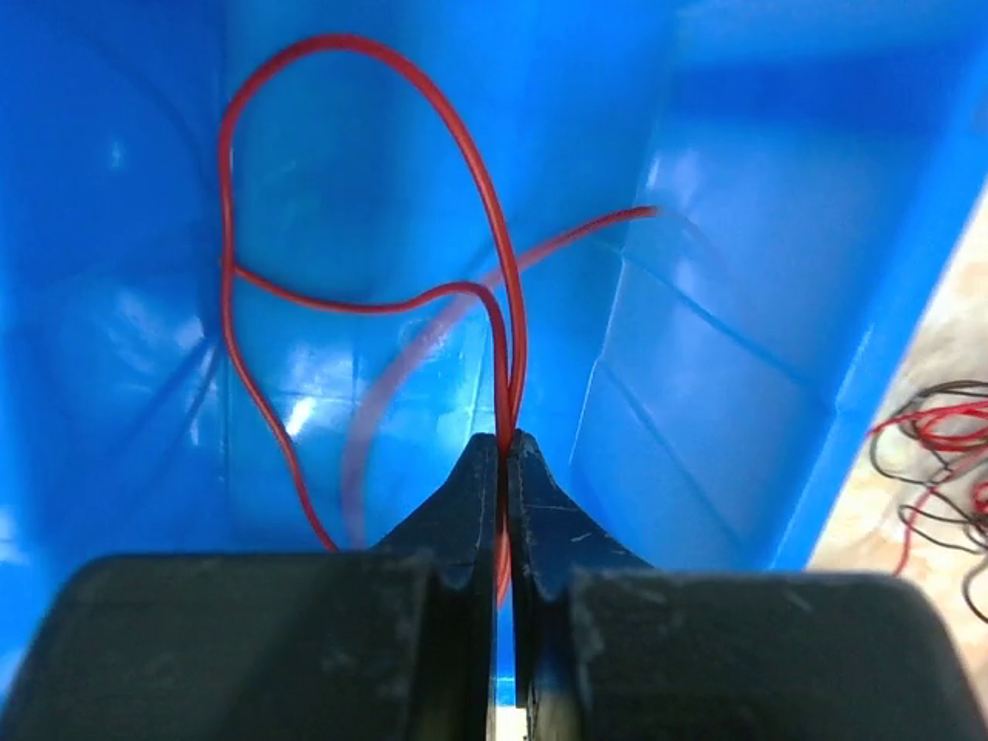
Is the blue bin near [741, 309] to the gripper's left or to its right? Right
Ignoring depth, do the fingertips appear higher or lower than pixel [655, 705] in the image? Higher
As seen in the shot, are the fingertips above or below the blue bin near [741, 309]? Below
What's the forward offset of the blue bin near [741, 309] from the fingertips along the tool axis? 0.018 meters
